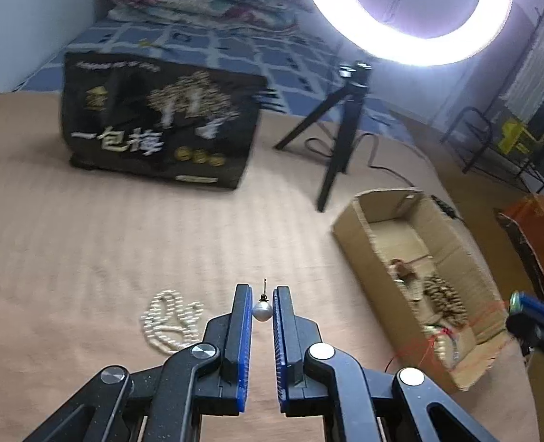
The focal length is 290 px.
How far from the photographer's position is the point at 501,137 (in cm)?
157.5

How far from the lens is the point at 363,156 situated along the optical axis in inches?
21.25

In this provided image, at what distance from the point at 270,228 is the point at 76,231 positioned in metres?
0.222

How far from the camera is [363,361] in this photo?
10.63 inches

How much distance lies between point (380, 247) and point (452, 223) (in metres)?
0.257

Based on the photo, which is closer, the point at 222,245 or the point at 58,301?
the point at 58,301

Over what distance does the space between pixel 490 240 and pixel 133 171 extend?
1.579m

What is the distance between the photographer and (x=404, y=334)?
27.0 centimetres

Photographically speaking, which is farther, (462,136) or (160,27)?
(462,136)

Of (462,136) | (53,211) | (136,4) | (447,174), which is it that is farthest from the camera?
(462,136)

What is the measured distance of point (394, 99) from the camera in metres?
1.766

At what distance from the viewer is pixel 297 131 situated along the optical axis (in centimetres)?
43.2

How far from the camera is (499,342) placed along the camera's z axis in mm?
273

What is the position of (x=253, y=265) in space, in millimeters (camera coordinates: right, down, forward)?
(-20, 47, 307)

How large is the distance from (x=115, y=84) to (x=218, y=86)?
0.369 feet

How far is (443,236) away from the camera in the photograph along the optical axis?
38.5 cm

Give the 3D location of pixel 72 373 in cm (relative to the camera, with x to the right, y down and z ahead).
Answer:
(-16.3, 12.7, 17.5)

